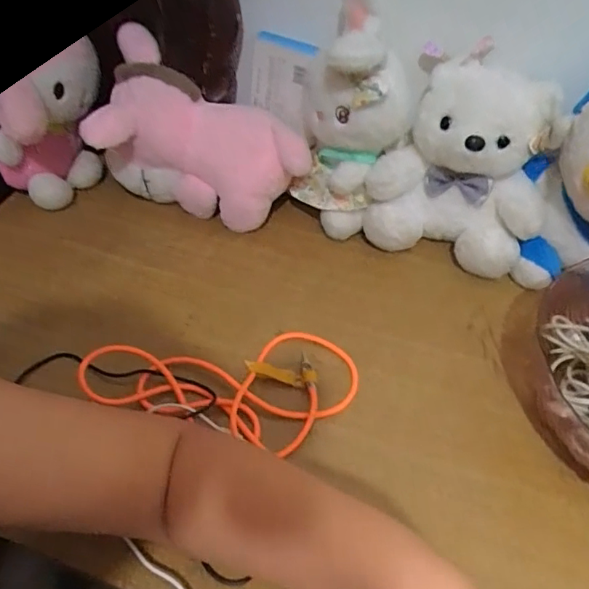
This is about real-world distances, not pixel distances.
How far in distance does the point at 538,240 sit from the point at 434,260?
113 millimetres

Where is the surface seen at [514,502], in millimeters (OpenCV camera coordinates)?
(180, 170, 417)

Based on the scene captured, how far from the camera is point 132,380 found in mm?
482

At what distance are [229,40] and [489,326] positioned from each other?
0.434m

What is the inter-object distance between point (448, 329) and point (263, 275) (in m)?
0.211

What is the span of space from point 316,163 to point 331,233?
8.2cm

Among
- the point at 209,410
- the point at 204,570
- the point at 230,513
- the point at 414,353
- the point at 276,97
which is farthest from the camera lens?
the point at 276,97

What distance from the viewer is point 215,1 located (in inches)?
20.94

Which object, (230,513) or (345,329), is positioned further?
(345,329)

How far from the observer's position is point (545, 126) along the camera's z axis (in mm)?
475

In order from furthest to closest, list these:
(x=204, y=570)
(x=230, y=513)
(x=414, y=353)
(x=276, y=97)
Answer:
1. (x=276, y=97)
2. (x=414, y=353)
3. (x=204, y=570)
4. (x=230, y=513)

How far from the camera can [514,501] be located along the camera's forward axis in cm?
41.8

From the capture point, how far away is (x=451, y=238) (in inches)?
23.17

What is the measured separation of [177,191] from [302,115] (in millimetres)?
173

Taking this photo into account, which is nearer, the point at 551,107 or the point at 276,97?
the point at 551,107

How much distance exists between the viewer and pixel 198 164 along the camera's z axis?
56.8cm

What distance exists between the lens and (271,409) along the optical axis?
46.4 centimetres

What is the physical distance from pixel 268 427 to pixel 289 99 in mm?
373

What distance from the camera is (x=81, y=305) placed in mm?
539

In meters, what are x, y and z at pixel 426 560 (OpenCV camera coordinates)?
(0.060, 0.121, 0.233)

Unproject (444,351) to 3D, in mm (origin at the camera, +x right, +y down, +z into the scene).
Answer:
(151, 57, 512)

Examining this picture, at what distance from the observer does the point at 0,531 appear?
1.255ft

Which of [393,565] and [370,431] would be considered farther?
[370,431]
